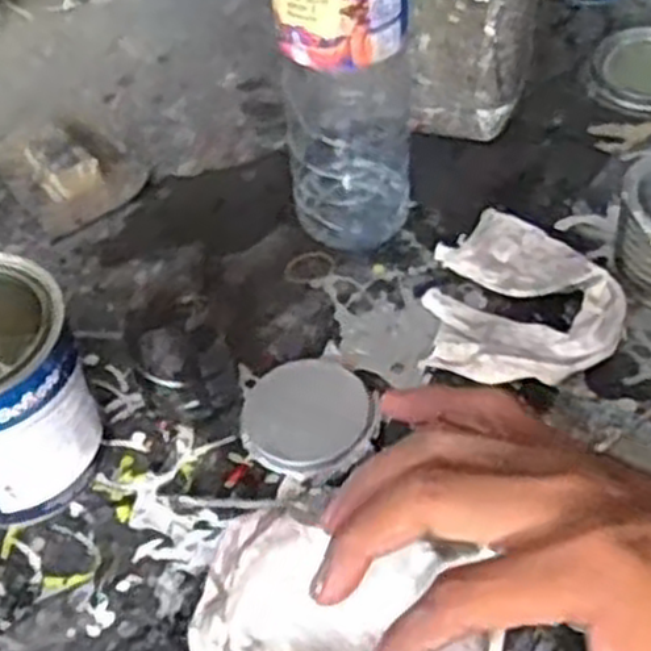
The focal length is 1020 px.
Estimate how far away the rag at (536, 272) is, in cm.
69.5
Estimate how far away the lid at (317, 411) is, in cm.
65.3
